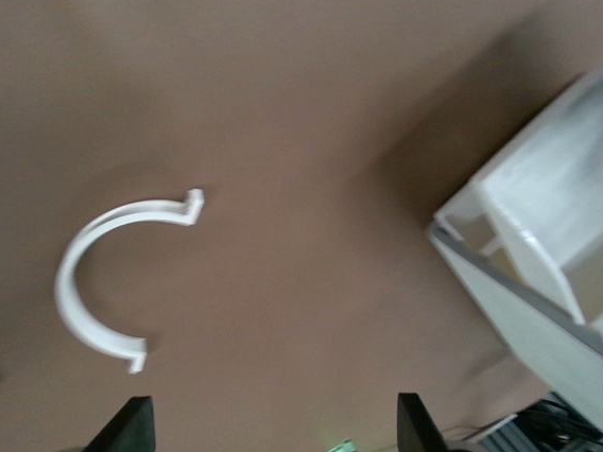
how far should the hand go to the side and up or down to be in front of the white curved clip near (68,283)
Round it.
Left: 20 centimetres, up: 1 centimetre.
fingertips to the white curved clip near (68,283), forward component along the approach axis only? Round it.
20 centimetres.
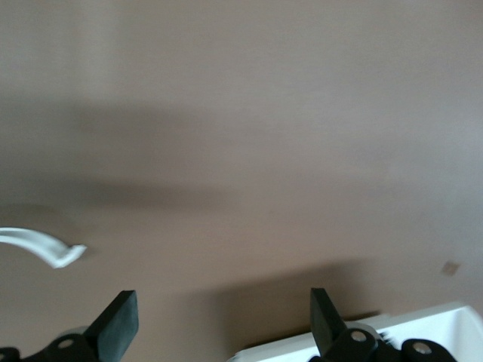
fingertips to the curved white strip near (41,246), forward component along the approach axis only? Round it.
18 centimetres.
